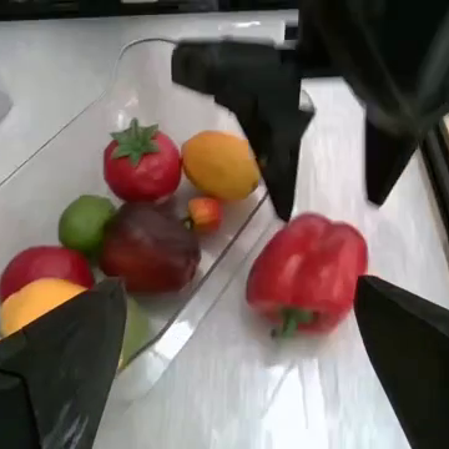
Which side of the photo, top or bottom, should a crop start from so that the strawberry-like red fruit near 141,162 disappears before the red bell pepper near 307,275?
Top.
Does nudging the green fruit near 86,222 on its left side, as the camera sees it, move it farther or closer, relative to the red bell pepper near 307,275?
Closer.
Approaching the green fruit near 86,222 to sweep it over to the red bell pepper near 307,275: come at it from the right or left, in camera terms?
Left.
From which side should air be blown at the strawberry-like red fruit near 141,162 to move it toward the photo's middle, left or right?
Left.
